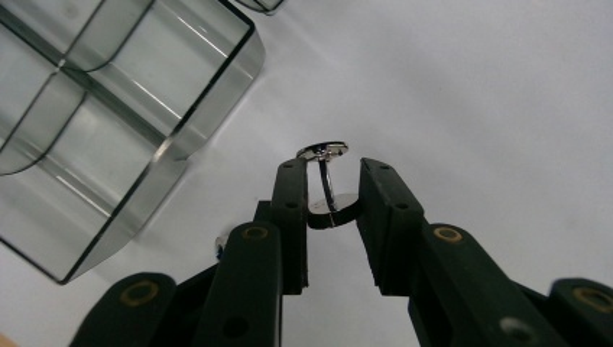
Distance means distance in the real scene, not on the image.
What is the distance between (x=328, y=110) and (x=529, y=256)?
0.128 meters

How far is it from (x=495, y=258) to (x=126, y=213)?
17.7 centimetres

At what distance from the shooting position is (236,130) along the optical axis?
15.3cm

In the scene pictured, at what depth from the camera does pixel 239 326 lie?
0.050 meters

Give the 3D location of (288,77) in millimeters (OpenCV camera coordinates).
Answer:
(-8, -46, 150)

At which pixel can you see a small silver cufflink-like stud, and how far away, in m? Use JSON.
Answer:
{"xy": [323, 151], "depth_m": 0.106}

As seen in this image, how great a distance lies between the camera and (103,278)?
164mm

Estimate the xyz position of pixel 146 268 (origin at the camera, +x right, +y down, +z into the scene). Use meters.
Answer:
(-0.083, 0.049, 0.163)

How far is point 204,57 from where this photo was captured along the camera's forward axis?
0.148m

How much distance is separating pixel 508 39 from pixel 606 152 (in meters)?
0.075

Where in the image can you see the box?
(184, 136)

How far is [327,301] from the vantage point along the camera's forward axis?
164 millimetres

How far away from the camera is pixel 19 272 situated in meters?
0.164

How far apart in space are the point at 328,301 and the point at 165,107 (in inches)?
5.04

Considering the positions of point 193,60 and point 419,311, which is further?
point 193,60

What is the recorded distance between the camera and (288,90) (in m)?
0.151

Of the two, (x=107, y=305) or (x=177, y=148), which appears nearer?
(x=107, y=305)

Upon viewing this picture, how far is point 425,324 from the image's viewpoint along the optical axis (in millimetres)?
68

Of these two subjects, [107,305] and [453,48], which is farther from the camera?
[453,48]
